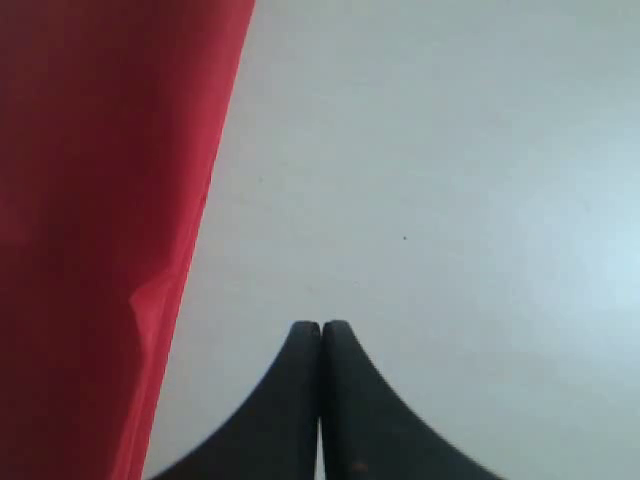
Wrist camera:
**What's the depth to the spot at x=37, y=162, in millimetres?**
159

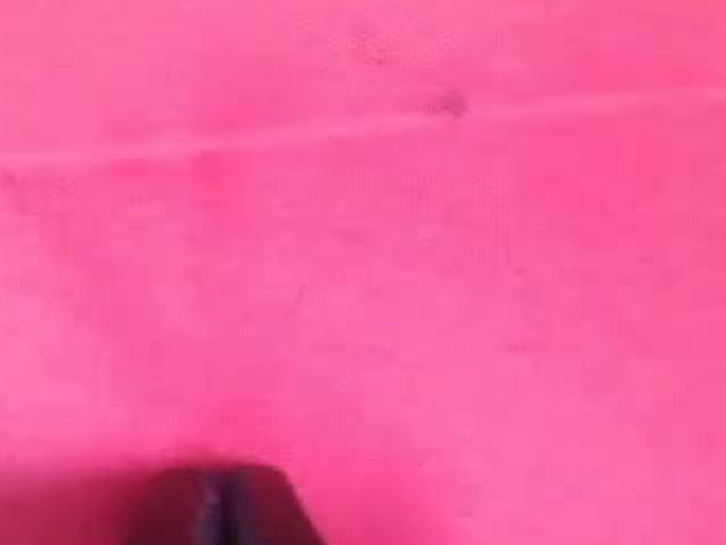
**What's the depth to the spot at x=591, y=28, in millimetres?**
111

